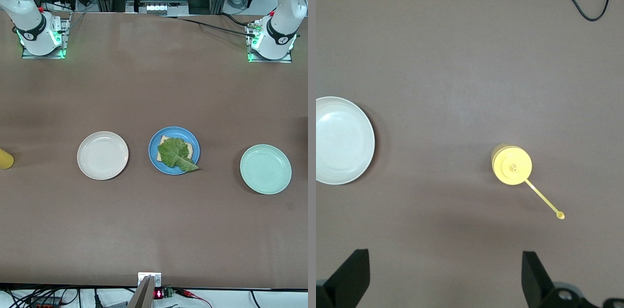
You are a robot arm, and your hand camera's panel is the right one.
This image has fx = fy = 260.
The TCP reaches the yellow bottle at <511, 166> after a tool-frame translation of 8.7 centimeters to the right, 2.5 centimeters up and 24.7 centimeters forward.
